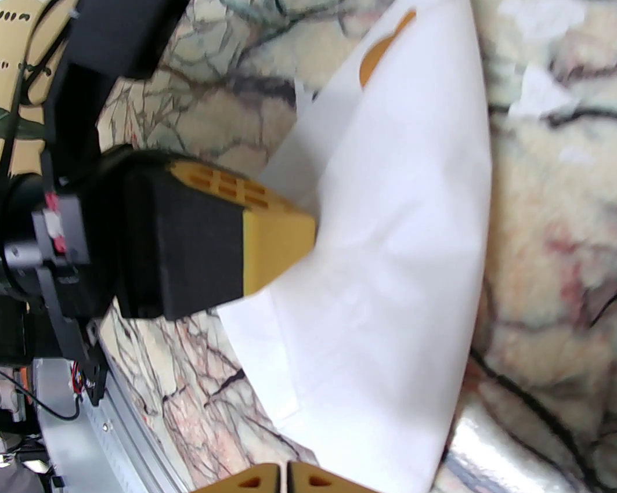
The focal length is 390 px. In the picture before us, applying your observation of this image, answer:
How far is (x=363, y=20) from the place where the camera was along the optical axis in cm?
16.0

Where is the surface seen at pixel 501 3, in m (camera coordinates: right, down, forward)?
(0.077, -0.096, 0.114)

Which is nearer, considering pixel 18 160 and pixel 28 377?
pixel 18 160

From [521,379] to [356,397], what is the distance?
0.066 meters

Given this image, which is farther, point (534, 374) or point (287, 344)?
point (287, 344)

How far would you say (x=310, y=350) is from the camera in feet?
0.545

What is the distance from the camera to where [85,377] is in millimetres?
359

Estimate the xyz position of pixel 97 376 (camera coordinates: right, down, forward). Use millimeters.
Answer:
(-211, 131, 334)

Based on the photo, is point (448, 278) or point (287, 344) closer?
point (448, 278)

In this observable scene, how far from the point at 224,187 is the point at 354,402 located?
9.8 centimetres

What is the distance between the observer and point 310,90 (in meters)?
0.181

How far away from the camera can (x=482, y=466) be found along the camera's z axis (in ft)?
0.359

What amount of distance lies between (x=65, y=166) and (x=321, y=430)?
152 mm

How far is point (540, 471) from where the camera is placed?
94mm

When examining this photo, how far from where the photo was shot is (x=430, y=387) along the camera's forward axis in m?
0.122

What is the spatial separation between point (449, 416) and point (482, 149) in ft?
0.292

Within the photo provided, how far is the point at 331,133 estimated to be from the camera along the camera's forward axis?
169 millimetres

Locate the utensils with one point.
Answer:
(381, 51)
